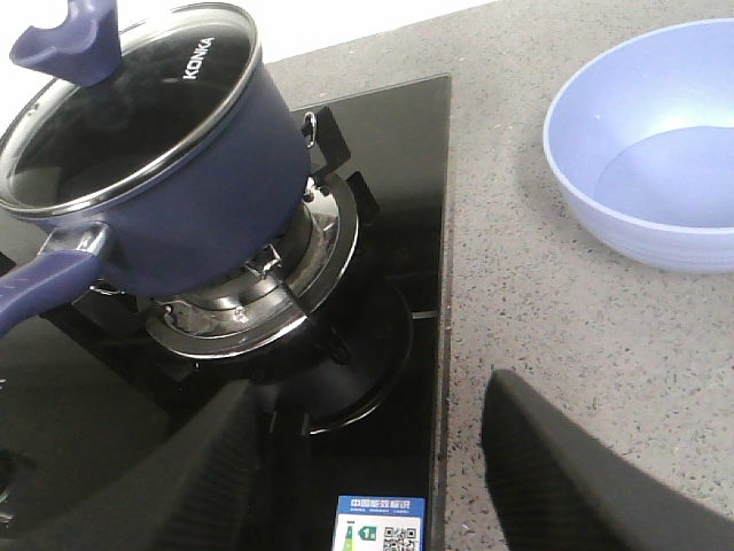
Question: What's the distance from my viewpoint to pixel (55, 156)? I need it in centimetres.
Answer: 29.1 centimetres

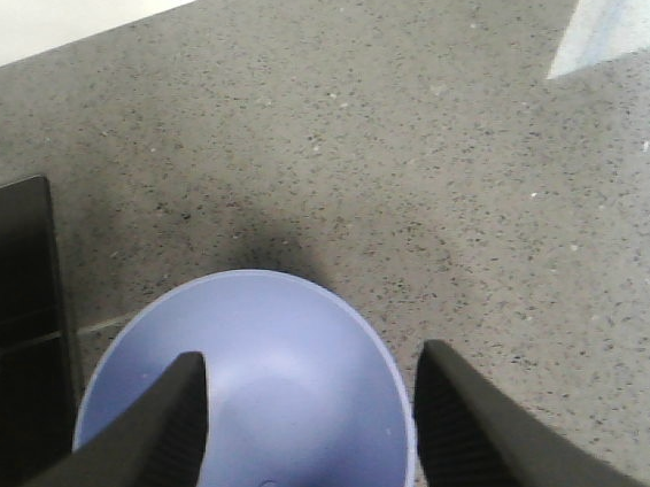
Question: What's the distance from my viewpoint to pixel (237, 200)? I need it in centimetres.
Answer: 36.5 centimetres

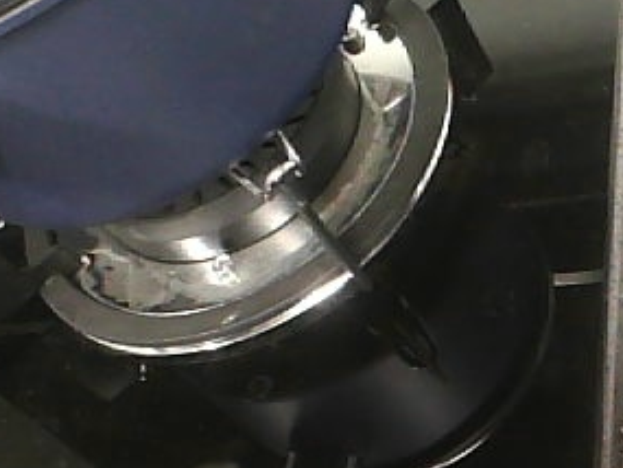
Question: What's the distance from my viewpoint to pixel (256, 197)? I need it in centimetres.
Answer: 36.5 centimetres

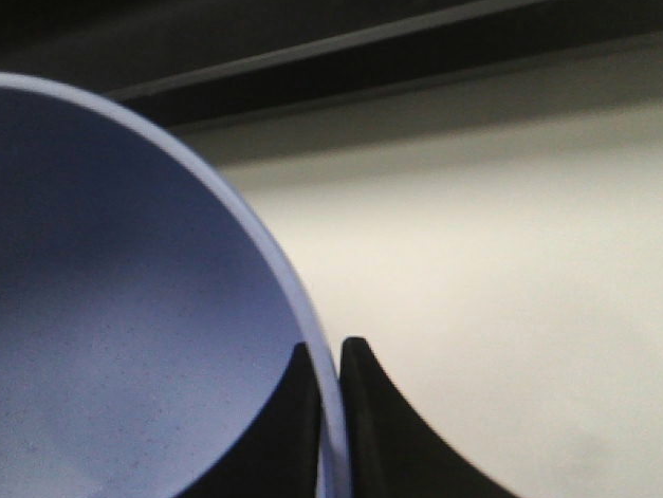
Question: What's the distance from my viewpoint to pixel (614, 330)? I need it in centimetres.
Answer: 30.9 centimetres

